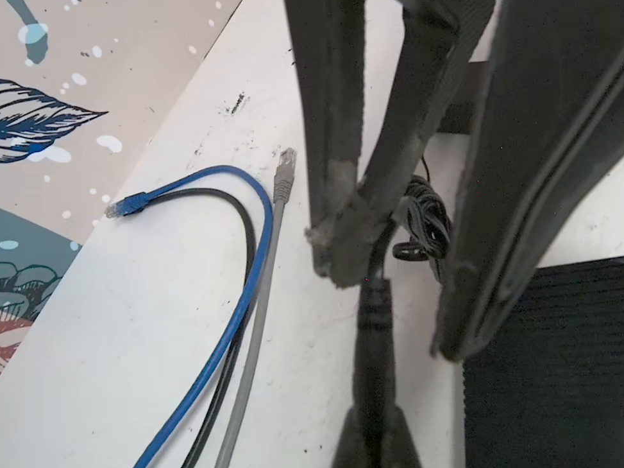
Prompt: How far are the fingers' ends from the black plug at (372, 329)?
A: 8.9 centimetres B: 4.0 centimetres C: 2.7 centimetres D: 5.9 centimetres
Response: C: 2.7 centimetres

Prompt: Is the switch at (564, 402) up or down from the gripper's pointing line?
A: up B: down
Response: B: down

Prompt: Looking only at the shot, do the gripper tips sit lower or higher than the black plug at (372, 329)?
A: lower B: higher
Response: A: lower

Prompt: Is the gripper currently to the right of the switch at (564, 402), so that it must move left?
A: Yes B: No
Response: B: No

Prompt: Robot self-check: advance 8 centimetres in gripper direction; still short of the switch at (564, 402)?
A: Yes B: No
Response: B: No

